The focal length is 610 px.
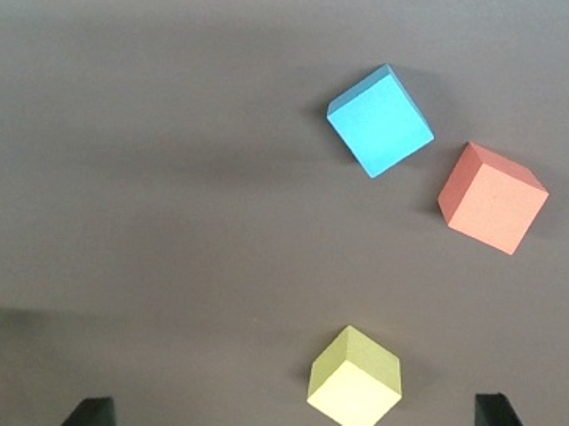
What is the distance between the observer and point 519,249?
1.763ft

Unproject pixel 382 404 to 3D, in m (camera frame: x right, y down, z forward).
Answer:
(0.089, 0.172, 0.549)

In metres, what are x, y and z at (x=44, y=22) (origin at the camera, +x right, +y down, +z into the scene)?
(-0.200, -0.159, 0.518)

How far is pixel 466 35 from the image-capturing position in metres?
0.475

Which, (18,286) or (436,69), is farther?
(18,286)

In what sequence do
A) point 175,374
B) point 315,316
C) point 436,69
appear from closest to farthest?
point 436,69 < point 315,316 < point 175,374

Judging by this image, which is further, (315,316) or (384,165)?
(315,316)

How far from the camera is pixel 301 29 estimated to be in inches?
19.33

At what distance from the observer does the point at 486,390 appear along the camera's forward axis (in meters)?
0.597

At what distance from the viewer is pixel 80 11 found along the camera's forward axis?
51.0 cm

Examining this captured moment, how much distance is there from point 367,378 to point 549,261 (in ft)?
0.643

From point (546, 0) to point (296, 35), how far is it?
201mm

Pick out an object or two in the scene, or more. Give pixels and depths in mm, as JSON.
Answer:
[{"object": "loose yellow block", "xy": [354, 381], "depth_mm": 544}]

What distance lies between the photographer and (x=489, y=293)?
55.7 cm

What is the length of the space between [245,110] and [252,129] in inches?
0.68

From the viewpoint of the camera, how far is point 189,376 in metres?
0.635

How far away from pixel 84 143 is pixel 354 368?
1.021ft

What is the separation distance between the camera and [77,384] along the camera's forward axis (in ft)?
2.151
